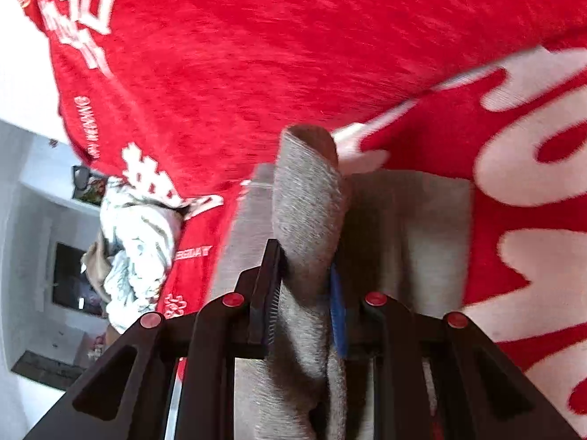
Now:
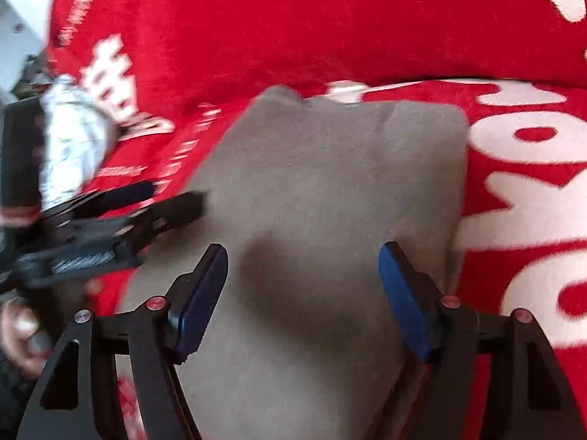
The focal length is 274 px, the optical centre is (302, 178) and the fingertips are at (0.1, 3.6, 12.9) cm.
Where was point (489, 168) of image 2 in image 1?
[504, 222]
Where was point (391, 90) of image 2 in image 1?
[388, 125]
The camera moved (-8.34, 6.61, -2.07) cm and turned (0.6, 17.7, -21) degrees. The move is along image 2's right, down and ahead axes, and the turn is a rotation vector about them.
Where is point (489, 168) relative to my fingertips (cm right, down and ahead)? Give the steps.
Same point in image 1: (504, 222)
Lens distortion: too large to triangulate
Estimated depth ~ 16.8 cm
Right of the camera ~ 13.8 cm
Down from the camera ~ -0.8 cm
From the fingertips = (right, down, depth) - fingertips = (13.8, -0.8, 16.8) - (0.1, 3.6, 12.9) = (13.7, -4.4, 3.9) cm
Would closing now pinch that exact spot? no
